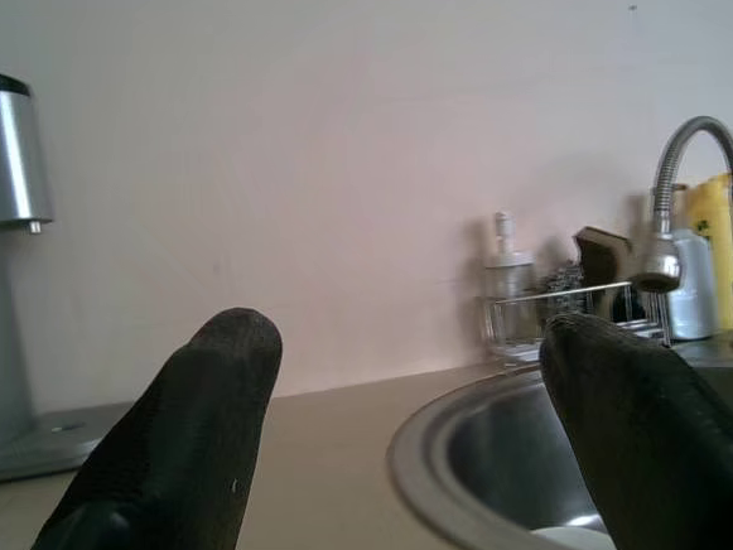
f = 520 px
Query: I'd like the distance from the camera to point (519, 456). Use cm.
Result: 49.9 cm
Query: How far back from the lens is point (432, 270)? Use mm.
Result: 630 mm
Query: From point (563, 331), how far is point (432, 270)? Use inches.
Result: 21.2 in
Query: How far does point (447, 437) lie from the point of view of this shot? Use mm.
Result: 438 mm
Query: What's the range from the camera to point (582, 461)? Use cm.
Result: 8.7 cm
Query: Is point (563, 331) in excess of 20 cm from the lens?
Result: No
